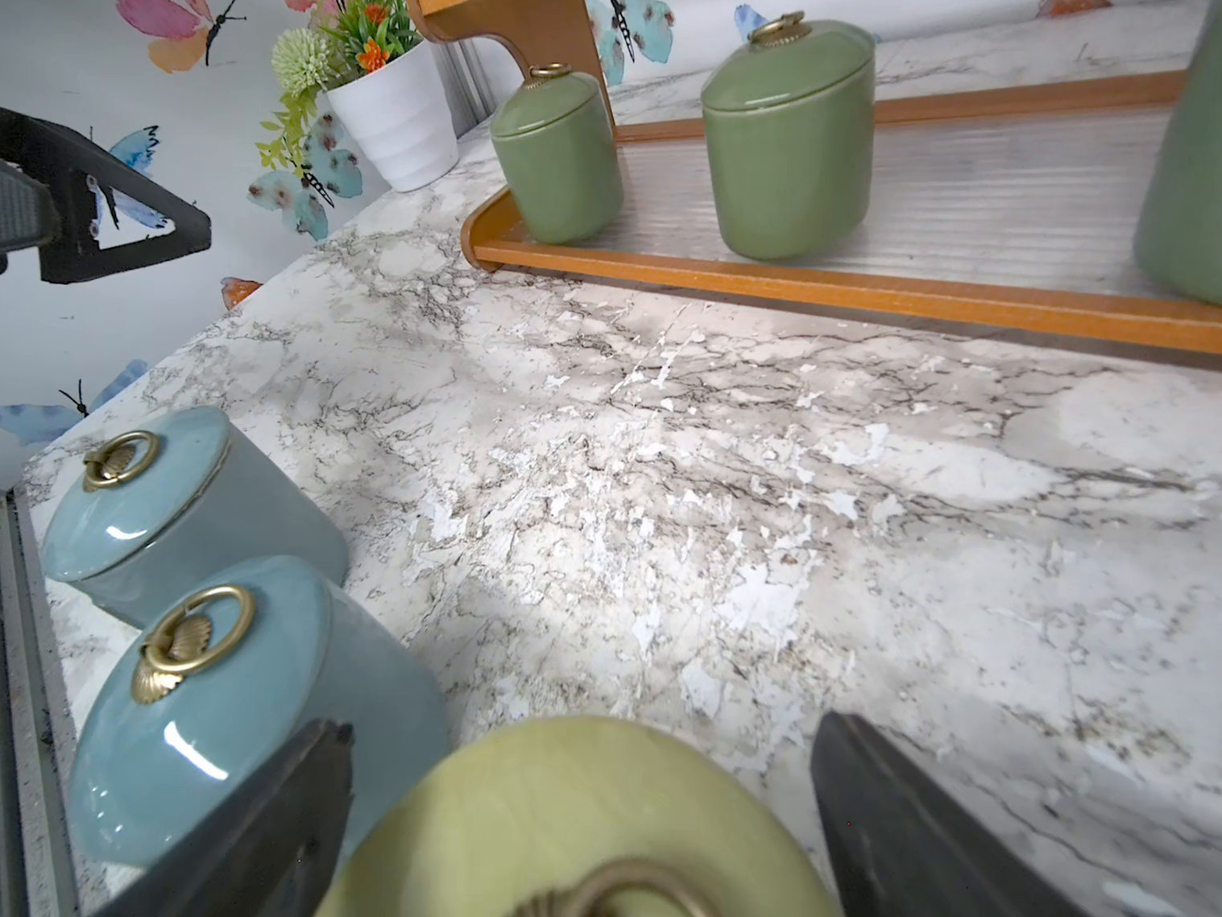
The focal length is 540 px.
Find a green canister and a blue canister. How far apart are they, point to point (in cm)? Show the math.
Green canister: pixel (789, 93), depth ≈ 22.2 cm
Blue canister: pixel (182, 502), depth ≈ 19.4 cm
Difference in the image plane ≈ 27.6 cm
Depth difference = 22.2 - 19.4 = 2.8 cm
Total distance = √(difference in the image plane² + depth difference²) = √(27.6² + 2.8²) = 27.7 cm
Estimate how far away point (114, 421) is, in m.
0.49
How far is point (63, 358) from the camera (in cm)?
56.3
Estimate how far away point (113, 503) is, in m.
0.19
